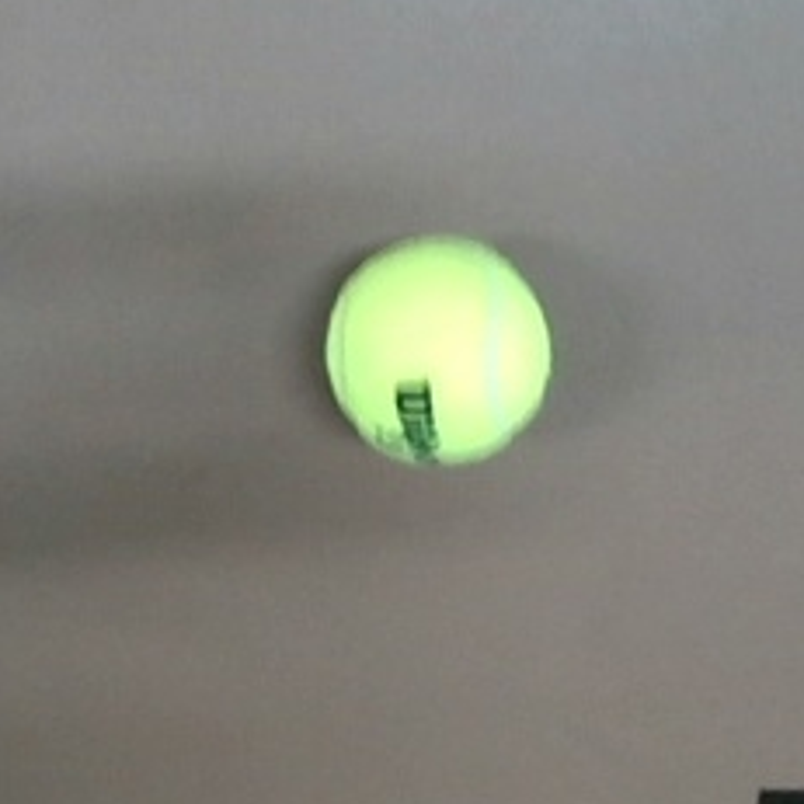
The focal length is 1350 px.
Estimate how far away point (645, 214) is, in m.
0.438
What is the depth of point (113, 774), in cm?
47.6
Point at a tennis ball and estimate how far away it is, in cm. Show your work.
Pixel: (436, 339)
Edges: (438, 238), (438, 464)
Span in the image = 464 - 238 = 226 px
True span ~ 6.7 cm
Depth = focal length * true span / span in the image = 1350 * 6.7 / 226 = 40.0 cm
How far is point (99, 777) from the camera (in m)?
0.477
